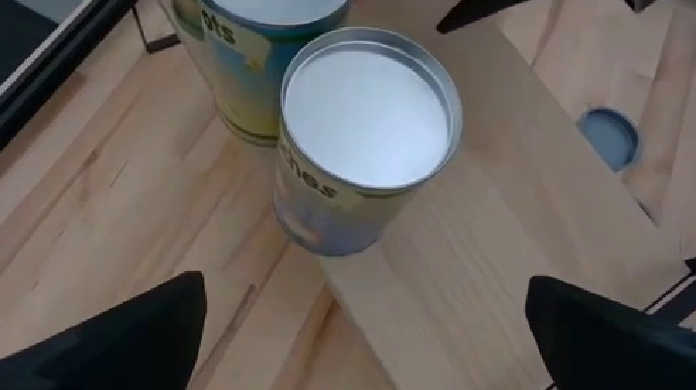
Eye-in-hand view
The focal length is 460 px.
1. What about the can at (371, 103), within 5 cm of the jaw tips? (yes/no)
no
